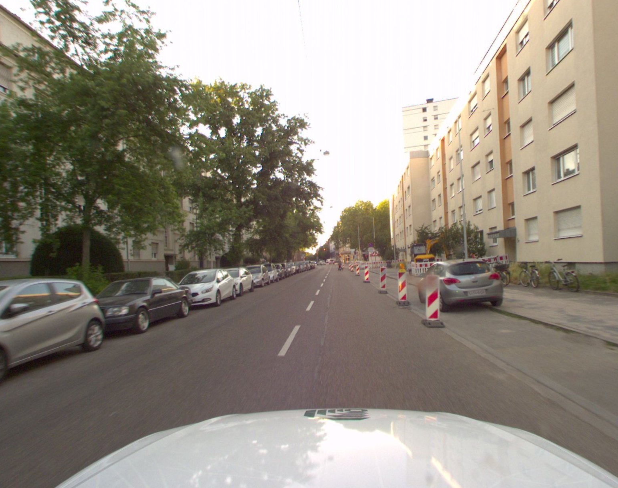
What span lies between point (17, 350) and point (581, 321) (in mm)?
10002

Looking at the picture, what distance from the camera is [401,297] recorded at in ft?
45.7

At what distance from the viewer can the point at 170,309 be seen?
11.2m

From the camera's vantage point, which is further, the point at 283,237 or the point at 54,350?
the point at 283,237

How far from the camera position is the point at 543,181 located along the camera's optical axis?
2013cm

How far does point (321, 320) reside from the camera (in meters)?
10.1

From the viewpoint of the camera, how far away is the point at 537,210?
824 inches

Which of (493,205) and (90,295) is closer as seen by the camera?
(90,295)

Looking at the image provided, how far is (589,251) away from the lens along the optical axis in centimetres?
1615

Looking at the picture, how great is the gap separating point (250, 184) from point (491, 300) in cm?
2886

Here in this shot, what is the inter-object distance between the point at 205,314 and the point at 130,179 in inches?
239

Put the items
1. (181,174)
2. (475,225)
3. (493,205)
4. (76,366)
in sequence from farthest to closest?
1. (475,225)
2. (493,205)
3. (181,174)
4. (76,366)

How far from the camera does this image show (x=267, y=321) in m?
10.2

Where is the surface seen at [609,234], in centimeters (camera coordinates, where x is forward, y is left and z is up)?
(1510, -1222, 38)

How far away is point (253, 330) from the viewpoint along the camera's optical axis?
8.88 metres

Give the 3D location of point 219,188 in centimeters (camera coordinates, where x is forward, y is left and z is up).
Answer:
(3837, 858, 530)

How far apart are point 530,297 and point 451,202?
99.6ft

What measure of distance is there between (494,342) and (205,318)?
25.3ft

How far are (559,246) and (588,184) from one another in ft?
12.2

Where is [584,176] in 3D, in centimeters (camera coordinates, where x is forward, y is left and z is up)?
(1642, -1208, 292)

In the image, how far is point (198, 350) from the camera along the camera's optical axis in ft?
22.7

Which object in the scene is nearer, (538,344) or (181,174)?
(538,344)

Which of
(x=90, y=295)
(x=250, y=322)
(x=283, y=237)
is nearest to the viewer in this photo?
(x=90, y=295)
